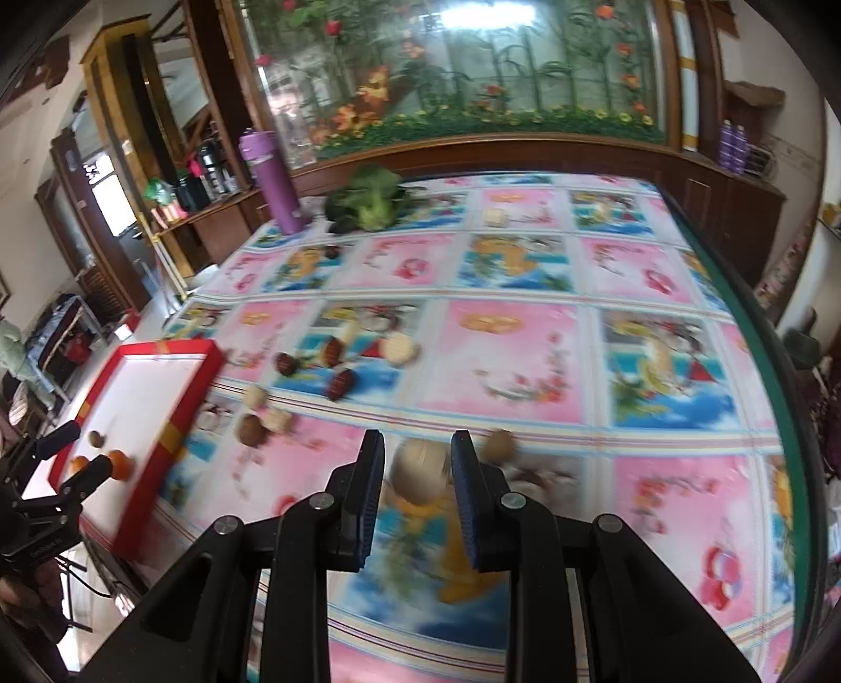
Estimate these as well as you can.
Verify: width of the pale tan peeled fruit at (398, 347) > 4 centimetres?
=> Nope.
Which one's further back, the brown fruit at (342, 380) or the purple flask at (258, 145)?
=> The purple flask, by depth.
dist the brown fruit at (342, 380) to the purple flask at (258, 145), in cm?
=> My estimate is 49.0 centimetres.
